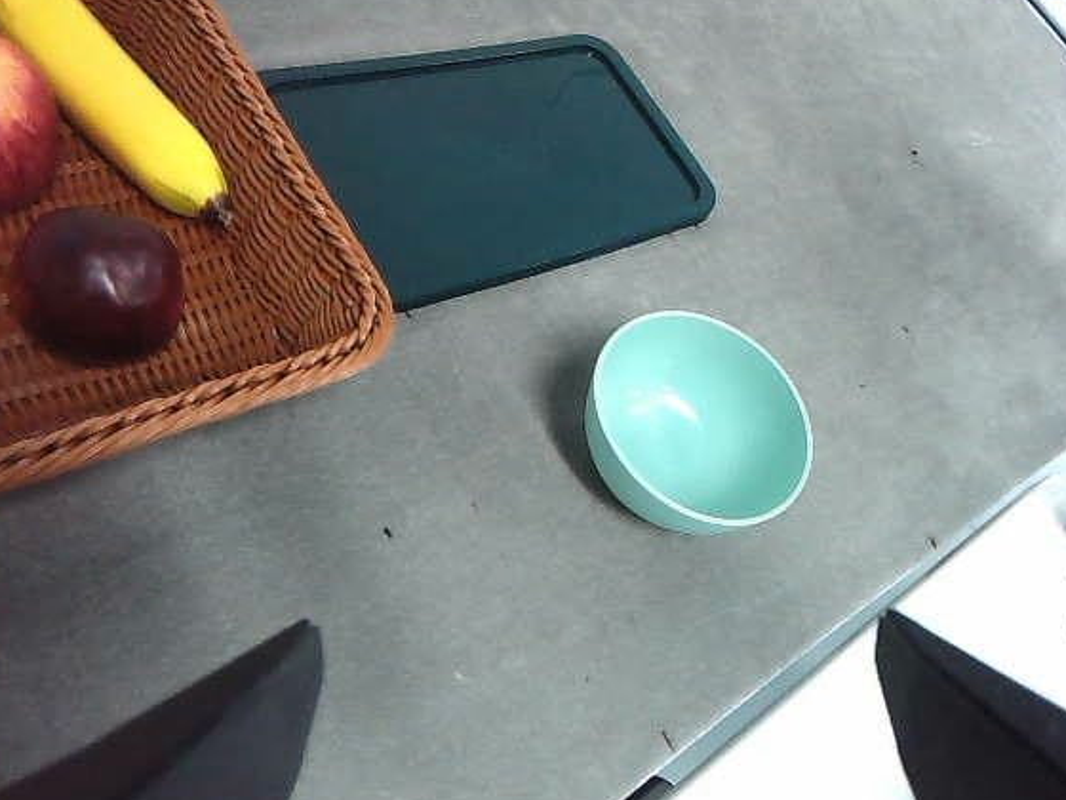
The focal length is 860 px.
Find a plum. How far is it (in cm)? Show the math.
Position in the image: (96, 280)
Opposite edges: (98, 208), (98, 364)
Span in pixels = 364 - 208 = 156 px
Actual span: about 6.1 cm
Depth = focal length * actual span / span in pixels = 860 * 6.1 / 156 = 33.6 cm
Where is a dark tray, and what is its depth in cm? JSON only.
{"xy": [480, 160], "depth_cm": 52.0}
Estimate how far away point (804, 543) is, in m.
0.484
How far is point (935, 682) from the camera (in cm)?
10.2
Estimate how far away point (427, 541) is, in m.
0.398
